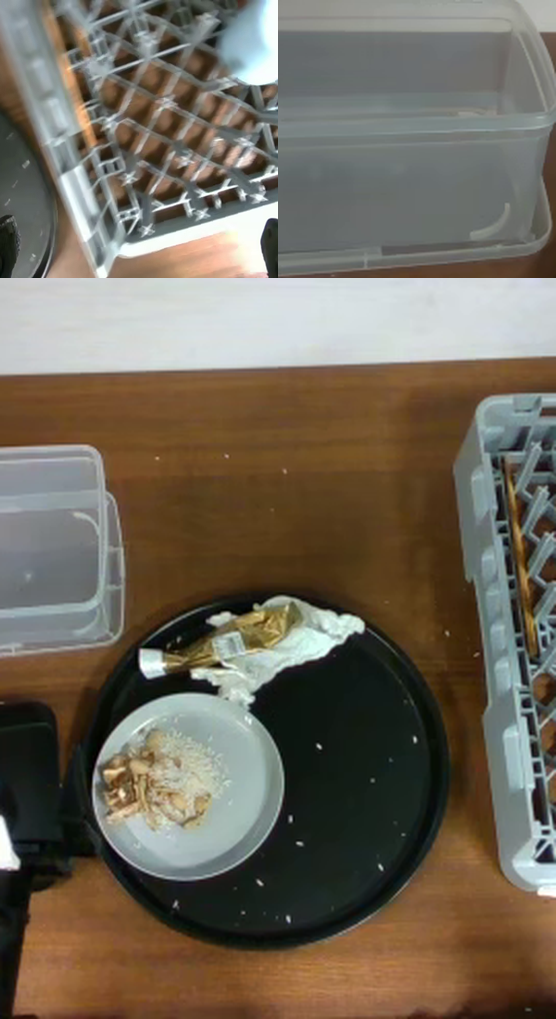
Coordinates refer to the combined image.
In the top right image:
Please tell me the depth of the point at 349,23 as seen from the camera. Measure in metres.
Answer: 0.434 m or so.
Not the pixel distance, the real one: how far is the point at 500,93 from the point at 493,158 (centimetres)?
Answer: roughly 17.2 cm
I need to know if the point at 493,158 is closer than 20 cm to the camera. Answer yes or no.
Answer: No.
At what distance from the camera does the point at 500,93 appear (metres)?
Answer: That's 0.448 m.
